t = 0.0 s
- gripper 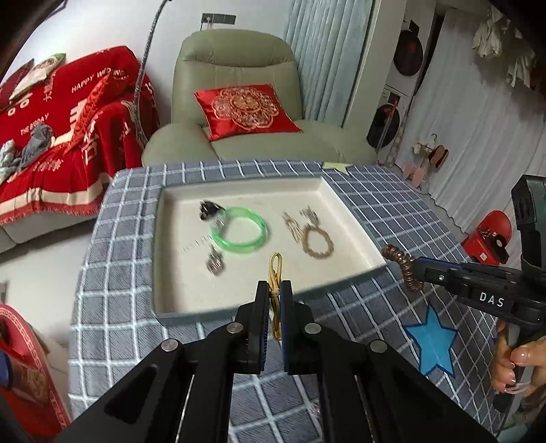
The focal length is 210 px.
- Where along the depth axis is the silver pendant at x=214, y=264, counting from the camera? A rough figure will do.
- 245 millimeters.
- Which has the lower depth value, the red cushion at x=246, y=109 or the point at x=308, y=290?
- The point at x=308, y=290.
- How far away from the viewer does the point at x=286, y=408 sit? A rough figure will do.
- 148 millimeters.
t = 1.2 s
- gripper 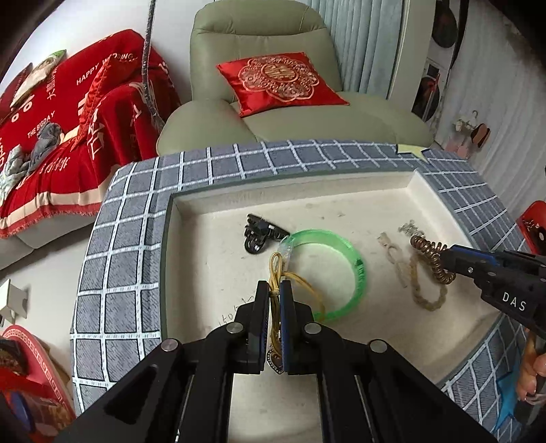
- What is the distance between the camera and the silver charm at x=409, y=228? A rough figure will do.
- 188 millimeters.
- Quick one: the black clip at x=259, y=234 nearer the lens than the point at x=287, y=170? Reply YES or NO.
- YES.
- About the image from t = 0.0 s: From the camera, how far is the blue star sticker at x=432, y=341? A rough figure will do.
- 209 millimeters.
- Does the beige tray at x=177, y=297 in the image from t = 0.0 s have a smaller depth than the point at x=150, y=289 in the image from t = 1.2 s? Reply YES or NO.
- NO.
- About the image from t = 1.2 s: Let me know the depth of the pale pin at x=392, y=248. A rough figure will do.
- 181 millimeters.
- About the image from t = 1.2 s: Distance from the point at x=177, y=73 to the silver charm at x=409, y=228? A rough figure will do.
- 1476 millimeters.
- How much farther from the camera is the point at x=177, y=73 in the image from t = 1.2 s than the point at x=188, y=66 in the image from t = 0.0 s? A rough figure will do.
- 157 millimeters.
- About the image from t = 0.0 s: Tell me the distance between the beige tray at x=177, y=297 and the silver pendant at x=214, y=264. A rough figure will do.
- 60 millimeters.
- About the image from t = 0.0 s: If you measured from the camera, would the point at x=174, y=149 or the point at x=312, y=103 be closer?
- The point at x=174, y=149.
